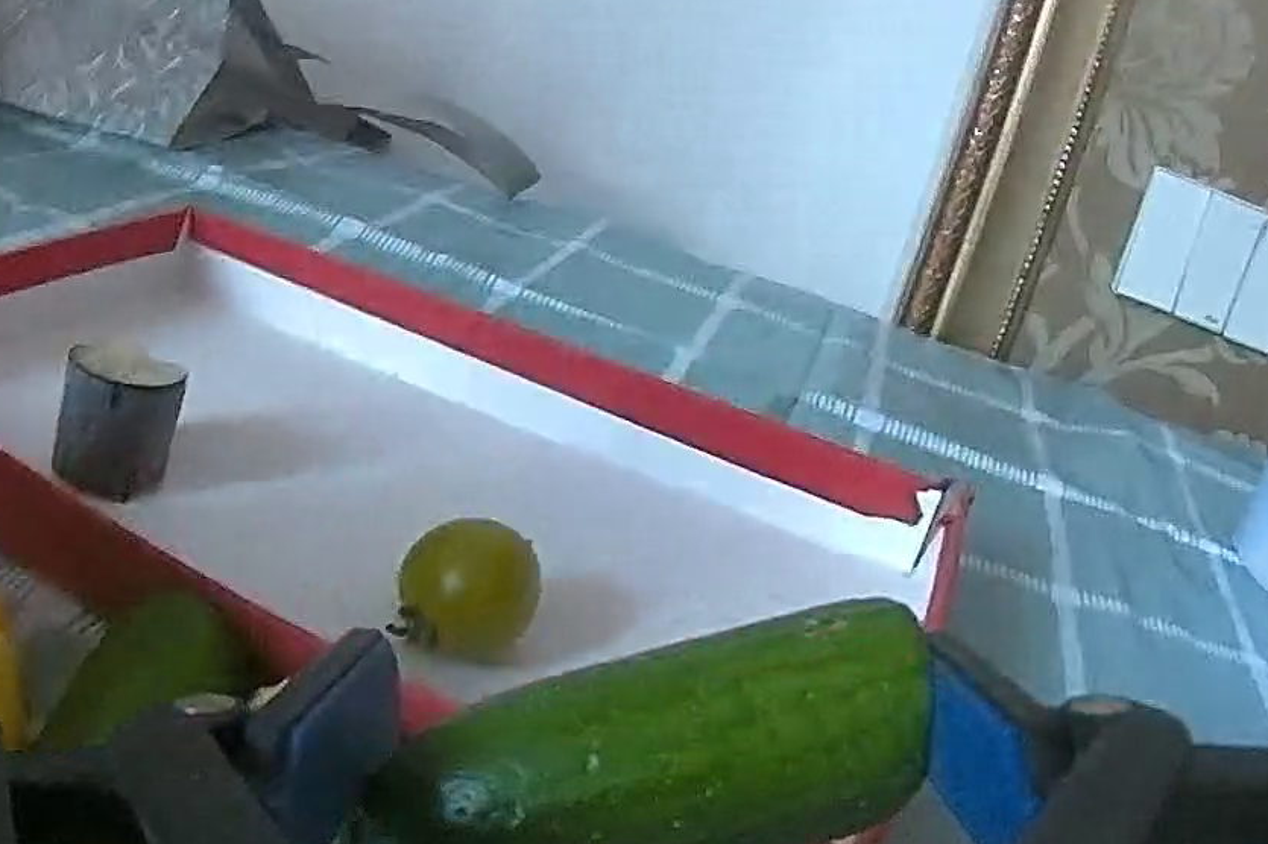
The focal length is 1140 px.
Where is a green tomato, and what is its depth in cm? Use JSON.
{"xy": [468, 588], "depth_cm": 26.6}
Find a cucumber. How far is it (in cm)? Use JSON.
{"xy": [696, 758], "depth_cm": 11.8}
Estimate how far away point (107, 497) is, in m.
0.288
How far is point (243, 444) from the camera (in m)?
0.340
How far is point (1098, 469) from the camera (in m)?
0.539
